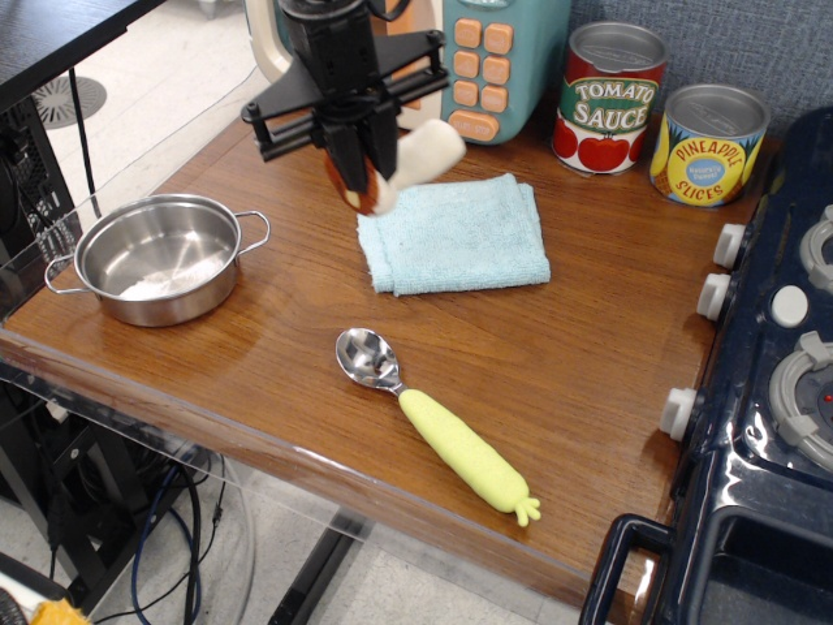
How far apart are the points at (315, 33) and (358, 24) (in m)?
0.020
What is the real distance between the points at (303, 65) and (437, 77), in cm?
6.6
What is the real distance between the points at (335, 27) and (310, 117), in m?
0.055
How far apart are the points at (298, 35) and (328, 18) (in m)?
0.038
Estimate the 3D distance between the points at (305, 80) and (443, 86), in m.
0.071
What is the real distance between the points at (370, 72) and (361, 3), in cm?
3.9
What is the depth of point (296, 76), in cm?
37.8
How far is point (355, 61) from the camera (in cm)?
35.9
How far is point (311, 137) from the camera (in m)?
0.387
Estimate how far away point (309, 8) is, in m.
0.330
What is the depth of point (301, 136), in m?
0.383
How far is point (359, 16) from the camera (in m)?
0.343
